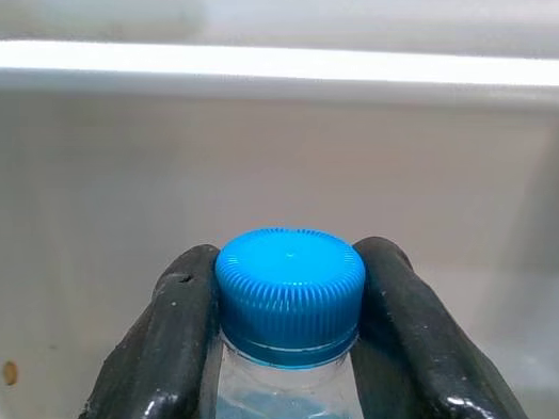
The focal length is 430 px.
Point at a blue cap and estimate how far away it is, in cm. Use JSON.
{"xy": [291, 284], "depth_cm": 7.6}
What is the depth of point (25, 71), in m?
0.13
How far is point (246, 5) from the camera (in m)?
0.18
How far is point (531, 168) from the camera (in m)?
0.22
